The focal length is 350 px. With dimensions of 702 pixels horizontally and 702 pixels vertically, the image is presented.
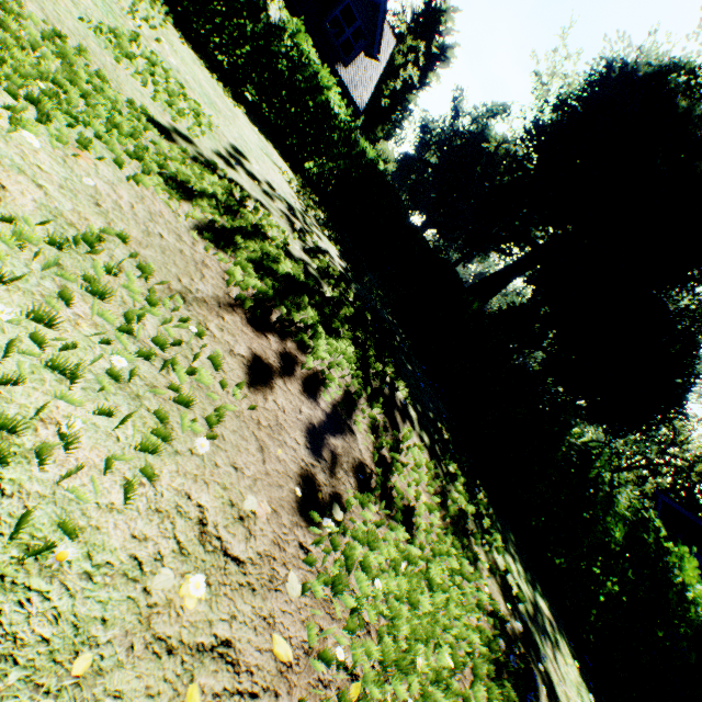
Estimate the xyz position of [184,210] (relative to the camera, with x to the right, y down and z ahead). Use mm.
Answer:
(-1569, -1331, 3314)

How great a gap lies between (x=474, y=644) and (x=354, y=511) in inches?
60.6

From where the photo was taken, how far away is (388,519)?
9.87 ft

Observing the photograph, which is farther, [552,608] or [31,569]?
[552,608]

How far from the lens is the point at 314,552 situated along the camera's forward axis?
6.57 ft

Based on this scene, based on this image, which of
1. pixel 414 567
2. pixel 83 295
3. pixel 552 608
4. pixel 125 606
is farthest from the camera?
pixel 552 608

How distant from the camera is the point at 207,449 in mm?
1768

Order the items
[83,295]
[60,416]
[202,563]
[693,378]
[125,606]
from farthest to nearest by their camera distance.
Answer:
1. [693,378]
2. [83,295]
3. [202,563]
4. [60,416]
5. [125,606]

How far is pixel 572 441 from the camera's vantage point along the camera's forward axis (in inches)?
299

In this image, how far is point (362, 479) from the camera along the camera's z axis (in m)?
3.08

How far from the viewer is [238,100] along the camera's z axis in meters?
9.31

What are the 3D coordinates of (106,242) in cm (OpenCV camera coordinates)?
(-150, -66, 215)

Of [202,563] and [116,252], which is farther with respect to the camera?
[116,252]

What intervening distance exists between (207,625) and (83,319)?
4.71 feet

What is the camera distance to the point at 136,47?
488cm

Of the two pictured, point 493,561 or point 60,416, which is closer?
point 60,416

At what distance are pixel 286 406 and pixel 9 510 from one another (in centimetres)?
182

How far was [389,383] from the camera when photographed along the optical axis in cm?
529

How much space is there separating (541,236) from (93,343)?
4838 centimetres

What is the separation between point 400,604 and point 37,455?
7.26ft

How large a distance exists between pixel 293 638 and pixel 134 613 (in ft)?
2.38

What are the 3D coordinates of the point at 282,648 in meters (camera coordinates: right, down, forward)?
(-0.29, 1.24, 1.46)

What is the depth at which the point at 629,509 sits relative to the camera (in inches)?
261
